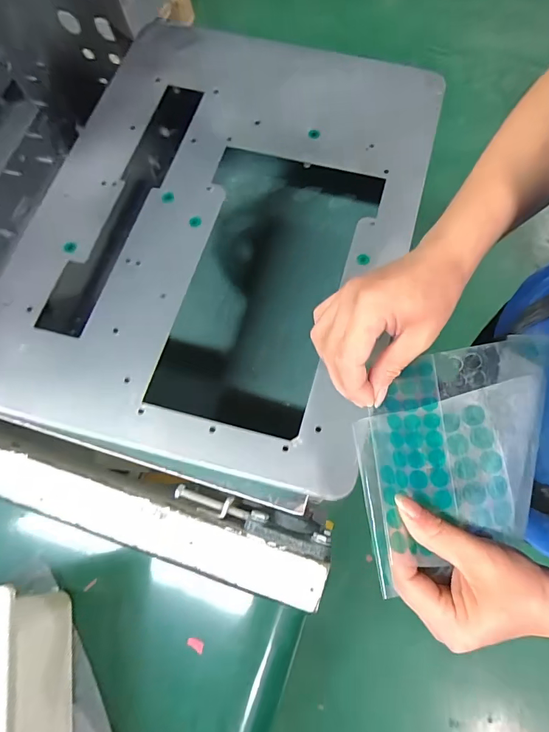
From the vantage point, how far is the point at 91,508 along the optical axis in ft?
1.491

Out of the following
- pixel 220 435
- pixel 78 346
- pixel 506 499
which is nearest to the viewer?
pixel 506 499

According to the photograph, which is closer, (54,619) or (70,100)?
(54,619)

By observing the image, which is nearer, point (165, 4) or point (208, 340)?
point (208, 340)

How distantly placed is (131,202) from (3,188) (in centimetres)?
15.0

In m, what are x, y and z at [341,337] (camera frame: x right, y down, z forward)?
(0.043, -0.017, 0.246)

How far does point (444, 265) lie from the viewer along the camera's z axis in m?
0.240

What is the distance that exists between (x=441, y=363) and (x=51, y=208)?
38.5 centimetres

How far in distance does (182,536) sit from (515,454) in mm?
332

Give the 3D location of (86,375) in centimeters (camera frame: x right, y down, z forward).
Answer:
(-14.9, 0.8, 36.0)

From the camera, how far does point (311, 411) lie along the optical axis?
32.4cm

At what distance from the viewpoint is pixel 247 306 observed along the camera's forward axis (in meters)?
0.521

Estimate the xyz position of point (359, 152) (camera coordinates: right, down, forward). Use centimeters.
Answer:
(8.9, -21.3, 40.5)

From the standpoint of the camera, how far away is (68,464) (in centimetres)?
47.6

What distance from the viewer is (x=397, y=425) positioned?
267 mm

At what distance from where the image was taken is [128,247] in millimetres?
398

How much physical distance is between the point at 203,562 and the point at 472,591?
0.288m

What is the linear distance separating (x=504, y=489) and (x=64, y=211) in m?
0.443

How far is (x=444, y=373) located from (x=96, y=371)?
0.911 feet

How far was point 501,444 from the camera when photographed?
0.242 metres

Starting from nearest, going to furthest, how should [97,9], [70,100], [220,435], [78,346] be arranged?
1. [220,435]
2. [78,346]
3. [97,9]
4. [70,100]

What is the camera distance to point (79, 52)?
0.572m

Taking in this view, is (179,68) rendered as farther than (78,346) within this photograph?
Yes
